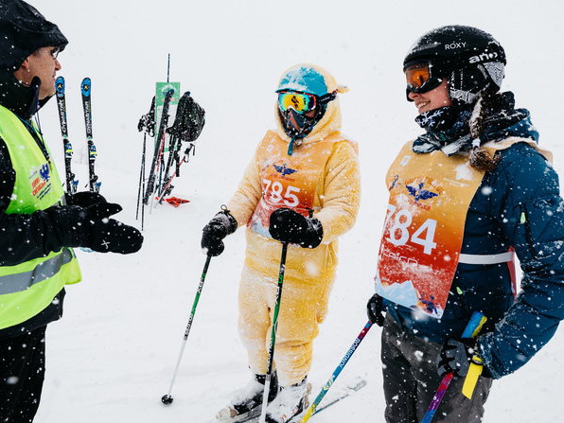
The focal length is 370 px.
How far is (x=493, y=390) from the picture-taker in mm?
3253

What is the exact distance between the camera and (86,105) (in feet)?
16.1

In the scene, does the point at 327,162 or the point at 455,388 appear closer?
the point at 455,388

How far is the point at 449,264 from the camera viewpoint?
1.65m

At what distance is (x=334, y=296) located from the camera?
196 inches

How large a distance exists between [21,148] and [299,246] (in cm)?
162

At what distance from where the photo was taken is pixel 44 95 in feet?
5.61

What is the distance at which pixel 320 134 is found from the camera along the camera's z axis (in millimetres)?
2433

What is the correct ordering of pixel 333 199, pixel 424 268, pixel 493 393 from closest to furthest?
pixel 424 268, pixel 333 199, pixel 493 393

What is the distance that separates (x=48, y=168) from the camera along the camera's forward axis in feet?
5.62

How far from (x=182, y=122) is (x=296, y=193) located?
574 cm

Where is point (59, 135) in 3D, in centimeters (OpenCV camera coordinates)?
(-1350, -459, 2154)

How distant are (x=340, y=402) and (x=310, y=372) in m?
0.46

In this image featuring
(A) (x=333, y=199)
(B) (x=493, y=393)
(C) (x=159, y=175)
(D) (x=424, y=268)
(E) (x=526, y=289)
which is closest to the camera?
(E) (x=526, y=289)

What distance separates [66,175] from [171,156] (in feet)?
11.6

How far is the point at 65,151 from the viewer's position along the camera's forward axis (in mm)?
4551

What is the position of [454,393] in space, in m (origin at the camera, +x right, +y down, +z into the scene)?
(0.74, 0.78, 1.67)

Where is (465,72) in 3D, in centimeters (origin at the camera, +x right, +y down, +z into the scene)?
(77, -59, 163)

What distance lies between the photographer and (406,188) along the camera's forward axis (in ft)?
6.09

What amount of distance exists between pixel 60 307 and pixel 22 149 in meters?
0.84

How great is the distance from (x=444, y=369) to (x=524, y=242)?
57 centimetres

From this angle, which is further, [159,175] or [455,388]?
[159,175]

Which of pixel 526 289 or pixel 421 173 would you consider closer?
pixel 526 289
